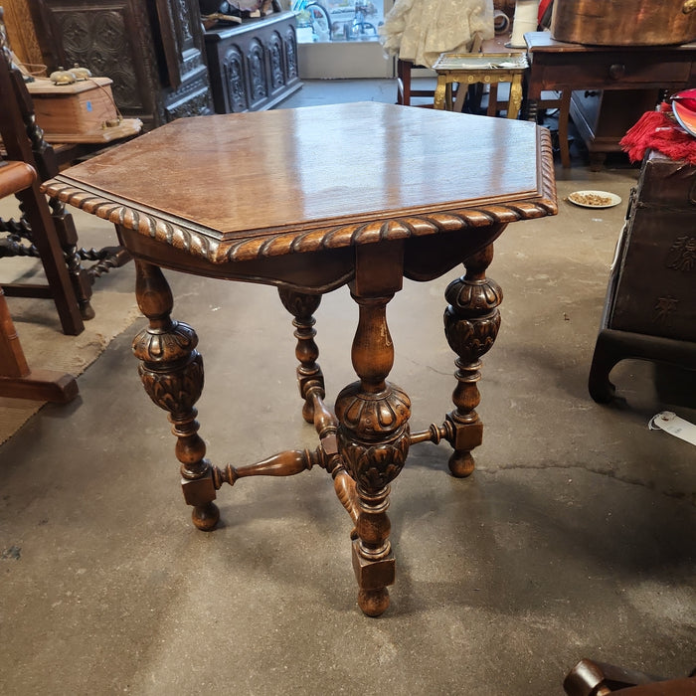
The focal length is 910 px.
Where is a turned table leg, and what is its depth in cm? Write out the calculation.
Location: (374, 433)
Edges: (374, 248), (374, 614)
Apparent size = 614 - 248 = 366 px
Actual size ≈ 59.2 cm
Depth = focal length × actual size / apparent size = 910 × 59.2 / 366 = 147.2 cm
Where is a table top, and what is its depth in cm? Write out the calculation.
Location: (314, 178)
Edges: (48, 190), (549, 166)
Apparent size = √((549 - 48)² + (190 - 166)²) = 502 px
Actual size ≈ 77.3 cm
Depth = focal length × actual size / apparent size = 910 × 77.3 / 502 = 140.1 cm
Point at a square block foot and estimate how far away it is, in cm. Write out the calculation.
Location: (373, 571)
Edges: (353, 562), (394, 580)
Apparent size = √((394 - 353)² + (580 - 562)²) = 45 px
Actual size ≈ 7.9 cm
Depth = focal length × actual size / apparent size = 910 × 7.9 / 45 = 159.8 cm
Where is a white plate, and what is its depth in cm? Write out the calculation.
Location: (591, 195)
Edges: (568, 198), (620, 200)
Apparent size = √((620 - 568)² + (200 - 198)²) = 52 px
Actual size ≈ 21.3 cm
Depth = focal length × actual size / apparent size = 910 × 21.3 / 52 = 372.8 cm
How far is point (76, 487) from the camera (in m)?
2.003
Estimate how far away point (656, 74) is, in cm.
346.6
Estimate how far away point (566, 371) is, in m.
2.388
